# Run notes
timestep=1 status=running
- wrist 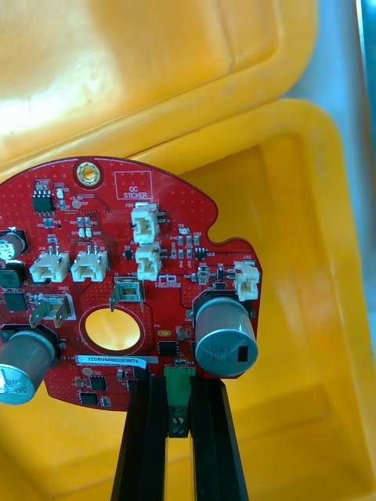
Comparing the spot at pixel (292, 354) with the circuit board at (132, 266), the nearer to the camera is the circuit board at (132, 266).
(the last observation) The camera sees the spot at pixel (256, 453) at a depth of 11.4 in.
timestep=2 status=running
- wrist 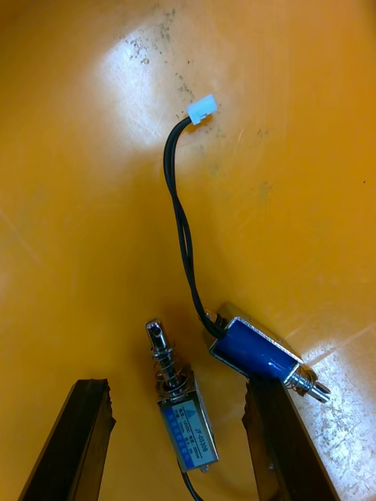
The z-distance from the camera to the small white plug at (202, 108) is 3.4 in.
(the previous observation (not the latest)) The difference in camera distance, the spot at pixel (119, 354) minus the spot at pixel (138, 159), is -1.2 in.
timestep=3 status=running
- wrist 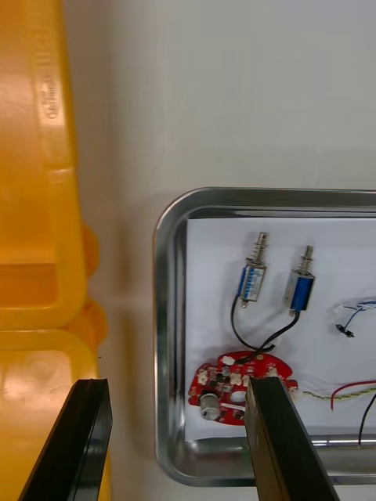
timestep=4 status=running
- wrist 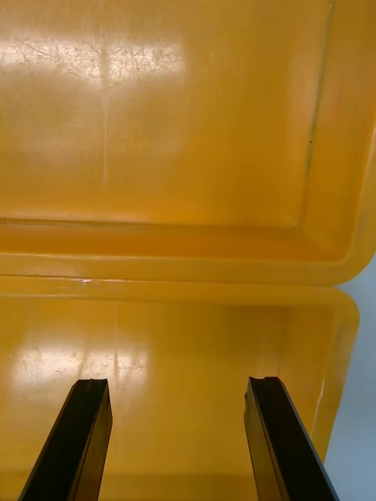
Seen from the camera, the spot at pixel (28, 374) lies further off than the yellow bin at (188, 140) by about 2.1 in.
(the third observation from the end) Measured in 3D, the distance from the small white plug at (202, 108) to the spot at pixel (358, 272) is 3.1 in.
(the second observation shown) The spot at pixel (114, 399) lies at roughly 4.5 in from the camera.
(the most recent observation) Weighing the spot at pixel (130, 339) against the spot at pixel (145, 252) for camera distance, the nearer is the spot at pixel (145, 252).
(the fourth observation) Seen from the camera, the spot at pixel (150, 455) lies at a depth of 12.2 in.
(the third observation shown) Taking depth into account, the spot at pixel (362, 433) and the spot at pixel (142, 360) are 8.8 in apart.
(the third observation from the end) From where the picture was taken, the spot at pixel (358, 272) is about 4.3 in away.
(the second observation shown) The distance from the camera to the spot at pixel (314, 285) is 4.3 in.
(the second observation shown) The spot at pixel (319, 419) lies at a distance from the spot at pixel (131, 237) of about 4.1 in.
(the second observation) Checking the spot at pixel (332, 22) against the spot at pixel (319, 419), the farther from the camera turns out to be the spot at pixel (319, 419).
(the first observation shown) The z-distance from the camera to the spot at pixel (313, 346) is 9.8 in.
